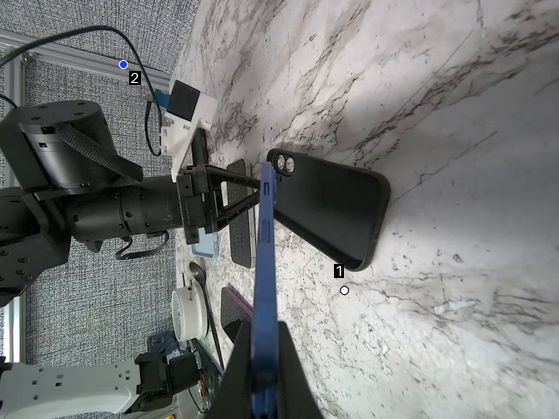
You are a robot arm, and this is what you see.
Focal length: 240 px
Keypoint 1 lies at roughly 20.8 centimeters from the camera.
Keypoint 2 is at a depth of 70.2 centimeters.
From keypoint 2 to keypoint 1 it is 89.2 centimeters.
